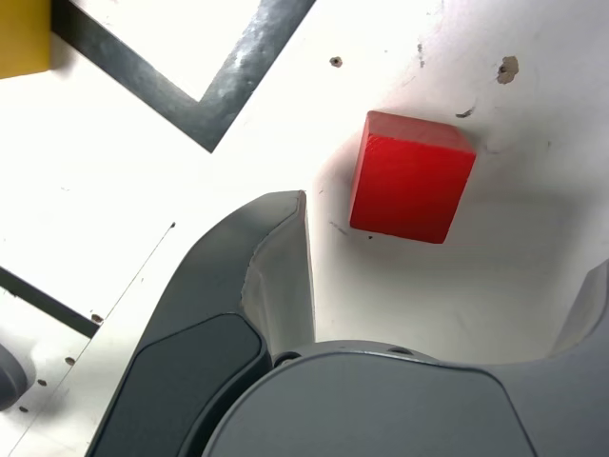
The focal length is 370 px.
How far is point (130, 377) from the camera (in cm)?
6.6
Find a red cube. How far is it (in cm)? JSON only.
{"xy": [410, 176], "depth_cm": 13.8}
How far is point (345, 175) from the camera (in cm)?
18.5
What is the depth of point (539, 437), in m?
0.05
